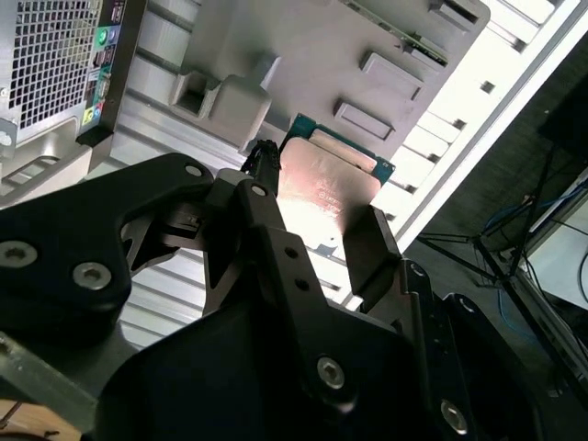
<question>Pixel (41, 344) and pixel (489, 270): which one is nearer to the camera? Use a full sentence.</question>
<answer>When pixel (41, 344) and pixel (489, 270) are compared by distance to the camera, the closer is pixel (41, 344).</answer>
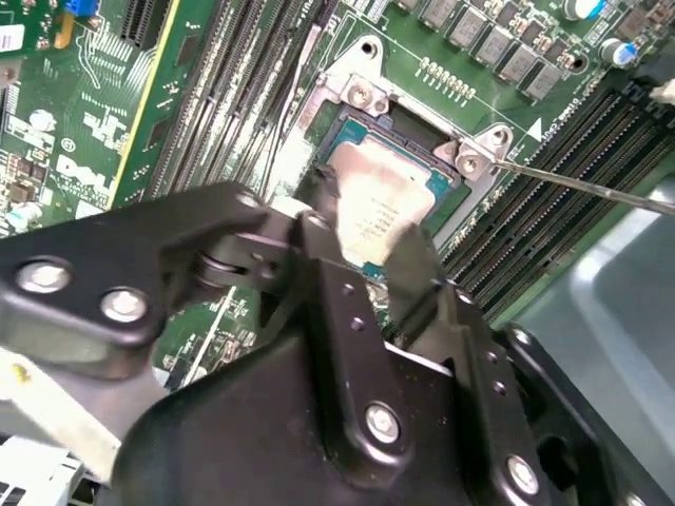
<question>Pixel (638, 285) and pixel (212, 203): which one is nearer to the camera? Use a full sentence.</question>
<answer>When pixel (638, 285) and pixel (212, 203) are compared by distance to the camera, the closer is pixel (212, 203).</answer>
